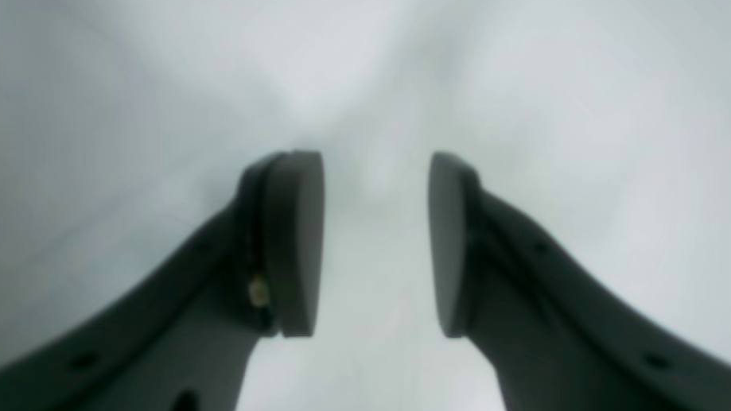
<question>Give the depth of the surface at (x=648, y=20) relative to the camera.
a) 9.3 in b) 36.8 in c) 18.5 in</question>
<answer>a) 9.3 in</answer>
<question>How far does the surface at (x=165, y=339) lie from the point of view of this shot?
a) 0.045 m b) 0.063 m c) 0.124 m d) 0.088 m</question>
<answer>b) 0.063 m</answer>
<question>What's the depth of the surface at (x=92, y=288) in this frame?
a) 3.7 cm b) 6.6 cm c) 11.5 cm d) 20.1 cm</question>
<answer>d) 20.1 cm</answer>
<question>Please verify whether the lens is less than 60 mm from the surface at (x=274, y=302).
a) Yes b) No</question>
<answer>b) No</answer>
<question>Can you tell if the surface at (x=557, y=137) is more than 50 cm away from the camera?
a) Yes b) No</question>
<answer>b) No</answer>
